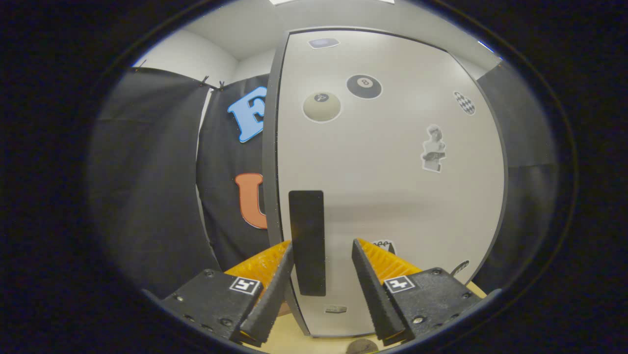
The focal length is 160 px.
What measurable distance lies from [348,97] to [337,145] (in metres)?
0.070

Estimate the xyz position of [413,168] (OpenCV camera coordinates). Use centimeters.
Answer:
(10.3, -1.8, 15.2)

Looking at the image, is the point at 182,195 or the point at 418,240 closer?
the point at 418,240

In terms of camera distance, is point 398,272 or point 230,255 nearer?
point 398,272

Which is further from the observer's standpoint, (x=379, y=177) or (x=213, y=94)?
(x=213, y=94)

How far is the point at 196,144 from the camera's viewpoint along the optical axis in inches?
32.18

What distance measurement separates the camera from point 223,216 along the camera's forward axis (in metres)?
0.802

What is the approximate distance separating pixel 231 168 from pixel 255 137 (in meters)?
0.246

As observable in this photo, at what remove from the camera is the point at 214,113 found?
87.0 centimetres

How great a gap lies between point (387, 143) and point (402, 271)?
0.138m

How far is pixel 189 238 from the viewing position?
27.51 inches

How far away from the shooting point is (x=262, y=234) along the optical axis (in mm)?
747

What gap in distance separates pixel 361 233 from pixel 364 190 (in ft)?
0.176

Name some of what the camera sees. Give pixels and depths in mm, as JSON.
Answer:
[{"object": "cabinet door", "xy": [392, 187], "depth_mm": 156}, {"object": "handle", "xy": [307, 243], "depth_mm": 139}]

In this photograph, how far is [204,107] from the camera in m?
0.838

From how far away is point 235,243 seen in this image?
77.8 centimetres

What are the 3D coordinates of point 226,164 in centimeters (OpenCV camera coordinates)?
(-54.2, -12.5, 83.4)

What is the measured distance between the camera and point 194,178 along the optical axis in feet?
2.633
